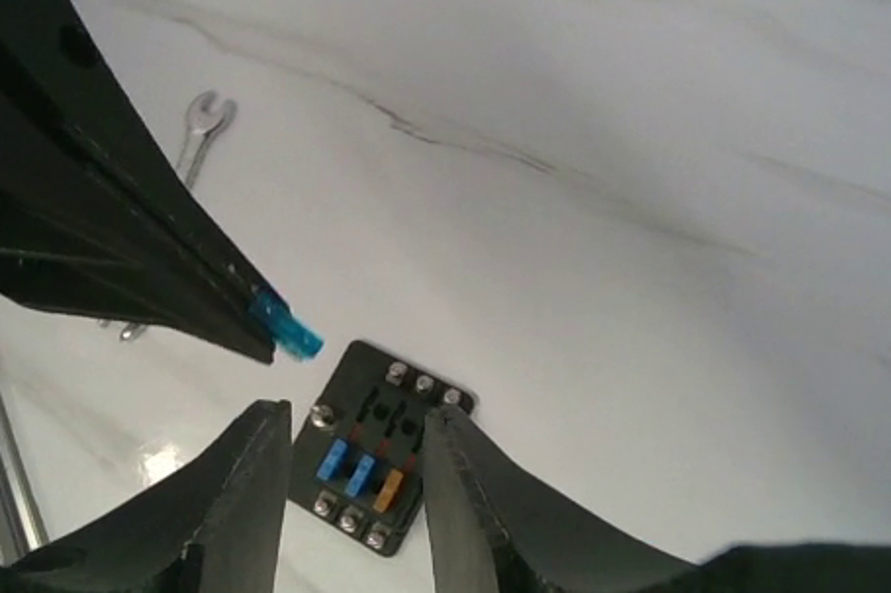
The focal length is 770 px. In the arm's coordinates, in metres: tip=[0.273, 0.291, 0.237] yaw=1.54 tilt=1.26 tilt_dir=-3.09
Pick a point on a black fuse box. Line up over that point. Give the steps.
Black fuse box: pixel (357, 447)
Spot straight below the gripper: (475, 534)
Gap right in the image ≈ -0.049 m
Gap up in the image ≈ 0.038 m
Image right, in the arm's axes = (cos(yaw), sin(yaw)) = (cos(1.54), sin(1.54)) = (0.031, 1.000)
Image up, in the arm's axes = (-sin(yaw), cos(yaw)) = (-1.000, 0.031)
Move = gap right * image right + gap up * image up = -0.049 * (0.031, 1.000) + 0.038 * (-1.000, 0.031) = (-0.040, -0.048) m
Target = tip + move = (0.273, 0.291) + (-0.040, -0.048) = (0.233, 0.243) m
Distance to move = sqrt((-0.040)^2 + (-0.048)^2) = 0.062 m
Lined up before moving (within 0.02 m)? 0.062 >= 0.02, so no
